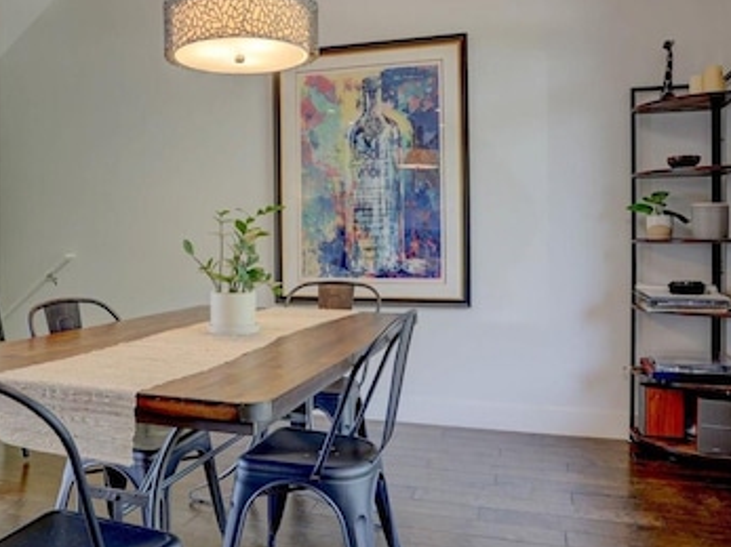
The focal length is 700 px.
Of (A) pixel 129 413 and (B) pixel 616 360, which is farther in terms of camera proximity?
(B) pixel 616 360

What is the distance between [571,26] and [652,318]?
162cm

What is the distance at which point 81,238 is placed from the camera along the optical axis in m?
4.69

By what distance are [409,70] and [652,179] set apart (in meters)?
1.42

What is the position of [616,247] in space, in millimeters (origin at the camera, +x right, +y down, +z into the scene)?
(1317, -148, 3860)

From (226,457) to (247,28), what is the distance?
2.12 m

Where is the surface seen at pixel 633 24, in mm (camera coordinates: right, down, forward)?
(1399, -1326, 3784)

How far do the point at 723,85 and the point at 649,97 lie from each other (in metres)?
0.44

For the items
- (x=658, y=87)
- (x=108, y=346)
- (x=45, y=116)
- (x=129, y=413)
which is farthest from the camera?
(x=45, y=116)

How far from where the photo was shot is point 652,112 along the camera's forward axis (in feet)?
12.1

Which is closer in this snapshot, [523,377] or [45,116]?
[523,377]

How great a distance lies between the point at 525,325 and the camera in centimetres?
398

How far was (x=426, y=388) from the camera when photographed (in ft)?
13.5

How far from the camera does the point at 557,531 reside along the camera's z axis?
2.67m

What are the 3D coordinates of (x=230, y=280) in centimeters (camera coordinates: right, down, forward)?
(-45, 2, 227)

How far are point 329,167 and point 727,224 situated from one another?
6.78 ft

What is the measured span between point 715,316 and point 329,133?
221cm

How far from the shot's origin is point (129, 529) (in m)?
1.48

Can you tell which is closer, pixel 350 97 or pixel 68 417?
pixel 68 417

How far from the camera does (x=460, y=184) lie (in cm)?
396

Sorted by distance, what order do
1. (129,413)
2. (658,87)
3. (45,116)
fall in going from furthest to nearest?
(45,116)
(658,87)
(129,413)

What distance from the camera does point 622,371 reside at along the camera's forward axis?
3.89 m

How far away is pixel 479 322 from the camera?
403 centimetres
